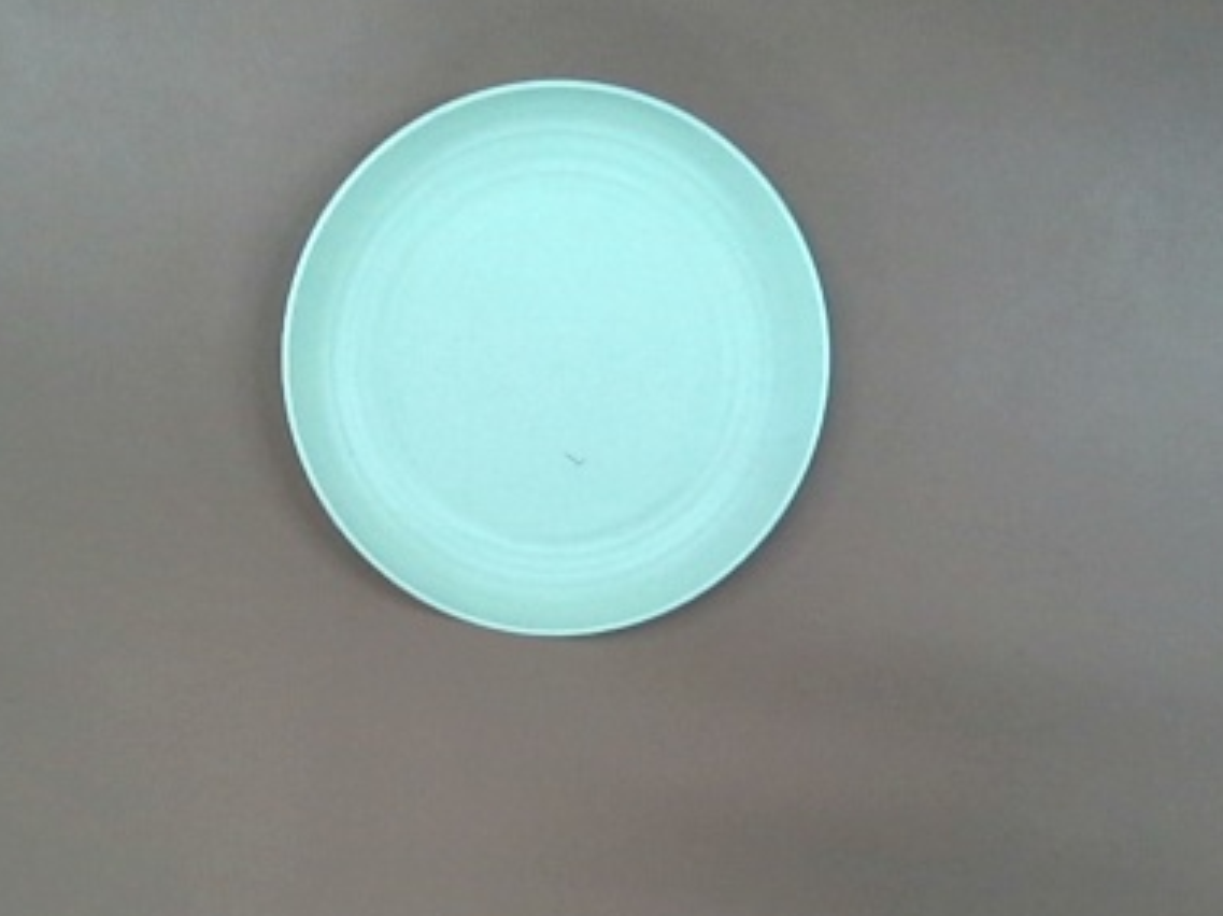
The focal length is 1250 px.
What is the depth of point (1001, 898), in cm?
58.7
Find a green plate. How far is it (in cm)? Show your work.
Location: (556, 356)
Edge pixels: (556, 82), (556, 637)
Size in pixels = 637 - 82 = 555 px
Actual size ~ 22.6 cm
Depth = focal length * actual size / size in pixels = 1250 * 22.6 / 555 = 50.9 cm
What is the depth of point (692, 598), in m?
0.538
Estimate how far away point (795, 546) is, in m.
0.551
